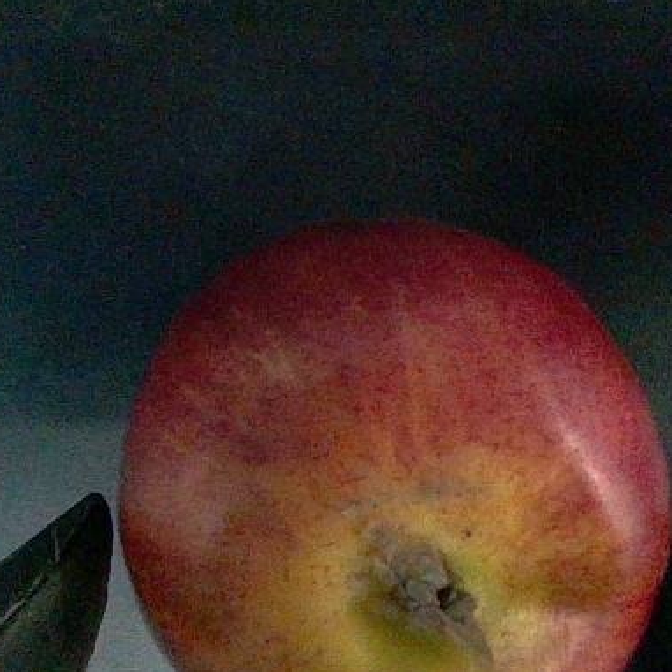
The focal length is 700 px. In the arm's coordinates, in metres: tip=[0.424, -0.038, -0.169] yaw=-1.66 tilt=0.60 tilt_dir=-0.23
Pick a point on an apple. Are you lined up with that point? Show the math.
Apple: at (393, 502)
Going straight down, the gripper lands at: (396, 524)
Error right in the picture ≈ -0.006 m
Error up in the picture ≈ 0.007 m
Picture right, in the arm's axes = (cos(yaw), sin(yaw)) = (cos(-1.66), sin(-1.66)) = (-0.089, -0.996)
Picture up, in the arm's axes = (-sin(yaw), cos(yaw)) = (0.996, -0.089)
Move = error right * picture right + error up * picture up = -0.006 * (-0.089, -0.996) + 0.007 * (0.996, -0.089) = (0.008, 0.005) m
New position = tip + move = (0.424, -0.038) + (0.008, 0.005) = (0.432, -0.033) m
Length of the move = sqrt(0.008^2 + 0.005^2) = 0.009 m
Lined up (within 0.02 m)? 0.009 < 0.02, so yes
